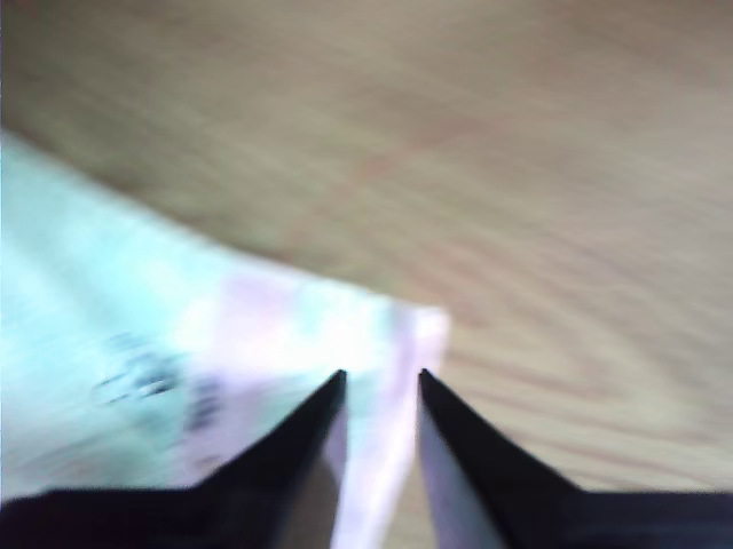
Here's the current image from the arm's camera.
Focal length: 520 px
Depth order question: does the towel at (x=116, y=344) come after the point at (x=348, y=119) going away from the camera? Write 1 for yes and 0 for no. 1
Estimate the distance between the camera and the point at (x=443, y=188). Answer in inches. Roughly 5.5 inches.
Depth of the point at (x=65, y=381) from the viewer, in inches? The depth is 6.6 inches.
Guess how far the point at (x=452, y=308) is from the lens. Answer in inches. 5.7 inches from the camera.
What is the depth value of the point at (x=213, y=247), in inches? 6.0 inches or so.
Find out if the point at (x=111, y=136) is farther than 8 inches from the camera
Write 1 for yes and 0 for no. 0
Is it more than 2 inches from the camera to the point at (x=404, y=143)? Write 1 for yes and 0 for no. 1
